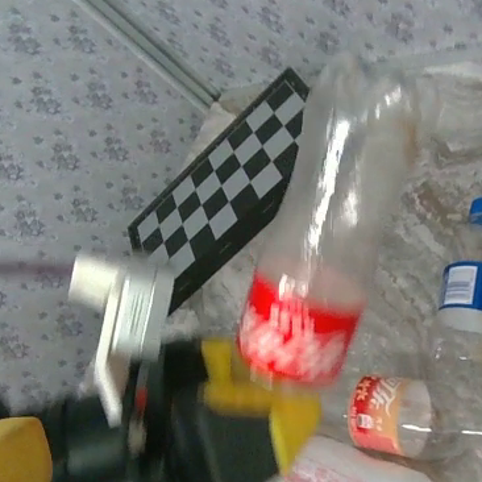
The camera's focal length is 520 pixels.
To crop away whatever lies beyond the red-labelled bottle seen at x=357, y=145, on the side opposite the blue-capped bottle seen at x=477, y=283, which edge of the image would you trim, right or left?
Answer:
left
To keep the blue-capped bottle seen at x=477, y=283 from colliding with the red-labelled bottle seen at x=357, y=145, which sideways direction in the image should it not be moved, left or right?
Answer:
left
